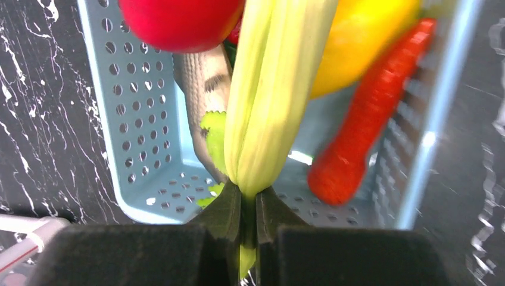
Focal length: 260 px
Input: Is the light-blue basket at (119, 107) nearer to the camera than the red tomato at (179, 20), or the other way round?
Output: the red tomato
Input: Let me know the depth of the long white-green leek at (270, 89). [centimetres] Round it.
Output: 9 centimetres
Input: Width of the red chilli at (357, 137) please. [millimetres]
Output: 25 millimetres
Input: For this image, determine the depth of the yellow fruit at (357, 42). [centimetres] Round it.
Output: 14 centimetres
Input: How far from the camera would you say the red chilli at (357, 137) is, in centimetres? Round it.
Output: 17 centimetres
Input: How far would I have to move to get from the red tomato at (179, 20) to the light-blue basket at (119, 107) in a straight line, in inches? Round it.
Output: 4 inches
